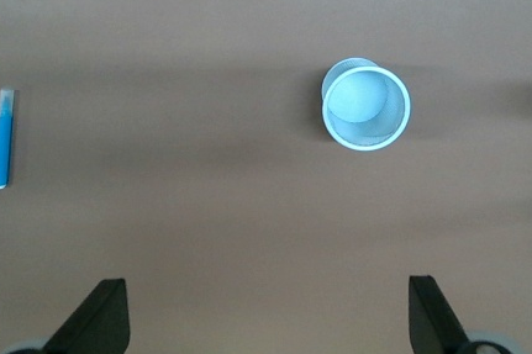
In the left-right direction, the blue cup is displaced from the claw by 9.6 centimeters right.
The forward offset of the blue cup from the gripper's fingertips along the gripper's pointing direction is 42.6 centimeters.
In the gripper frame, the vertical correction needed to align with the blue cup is 2.0 centimeters up.
